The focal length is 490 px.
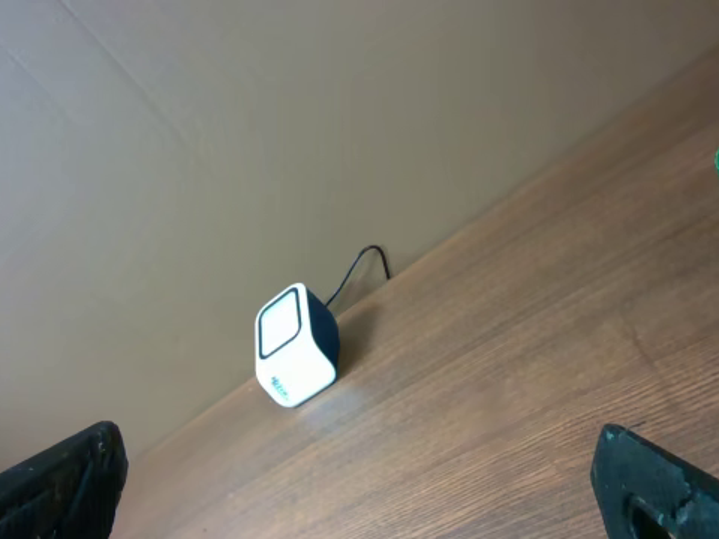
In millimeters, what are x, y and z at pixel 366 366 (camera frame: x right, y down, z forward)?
(7, 105, 526)

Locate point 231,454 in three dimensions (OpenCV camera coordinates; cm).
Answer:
(-15.7, 22.7, 59.4)

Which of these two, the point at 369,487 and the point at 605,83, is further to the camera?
the point at 605,83

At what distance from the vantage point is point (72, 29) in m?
0.544

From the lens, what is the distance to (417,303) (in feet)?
1.807

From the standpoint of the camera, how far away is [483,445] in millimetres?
333

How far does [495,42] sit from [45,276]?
0.674 metres

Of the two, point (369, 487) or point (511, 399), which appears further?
point (369, 487)

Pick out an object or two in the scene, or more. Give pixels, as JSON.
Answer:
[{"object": "cable", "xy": [352, 267]}]

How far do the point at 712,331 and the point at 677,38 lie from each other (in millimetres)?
399

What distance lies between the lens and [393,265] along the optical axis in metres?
0.660

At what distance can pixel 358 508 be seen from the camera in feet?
1.221

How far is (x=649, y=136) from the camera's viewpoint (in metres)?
0.471

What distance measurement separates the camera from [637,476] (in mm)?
80

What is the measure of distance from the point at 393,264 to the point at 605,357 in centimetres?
36.7

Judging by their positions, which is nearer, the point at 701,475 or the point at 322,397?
the point at 701,475

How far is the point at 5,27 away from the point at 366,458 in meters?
0.613

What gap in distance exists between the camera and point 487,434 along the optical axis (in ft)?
1.106
